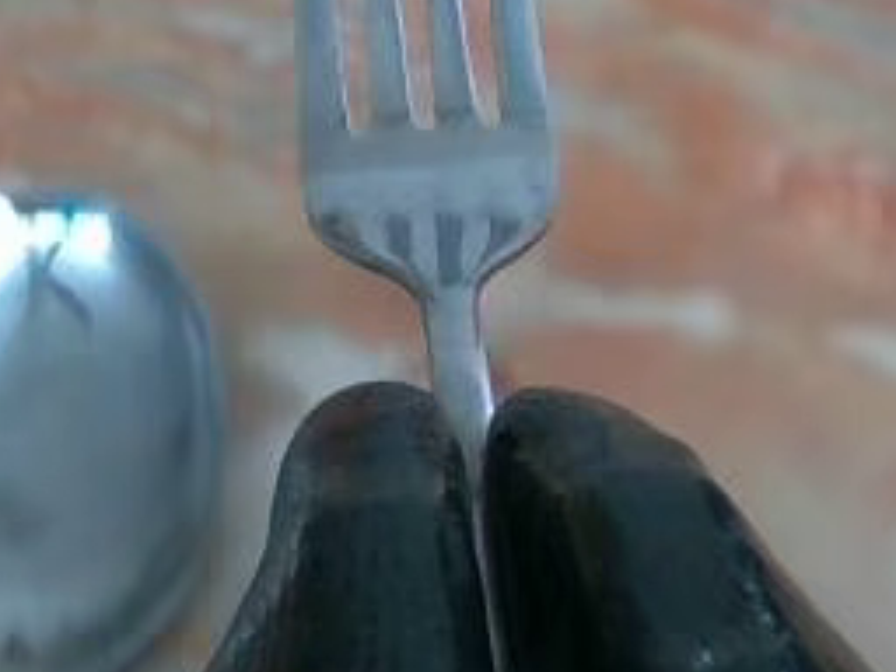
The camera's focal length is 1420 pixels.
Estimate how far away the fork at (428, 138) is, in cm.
14.1
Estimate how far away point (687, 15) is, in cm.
22.6
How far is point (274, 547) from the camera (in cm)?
8.0
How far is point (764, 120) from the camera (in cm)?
20.7
